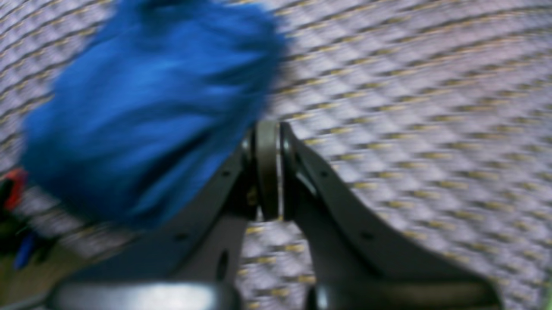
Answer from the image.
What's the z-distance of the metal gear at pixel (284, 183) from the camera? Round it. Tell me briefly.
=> There isn't a metal gear in this view.
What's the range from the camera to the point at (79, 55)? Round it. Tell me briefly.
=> The point at (79, 55) lies at roughly 0.22 m from the camera.
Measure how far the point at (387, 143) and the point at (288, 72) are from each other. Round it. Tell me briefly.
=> The distance of the point at (387, 143) from the point at (288, 72) is about 0.12 m.
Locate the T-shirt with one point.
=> (146, 108)
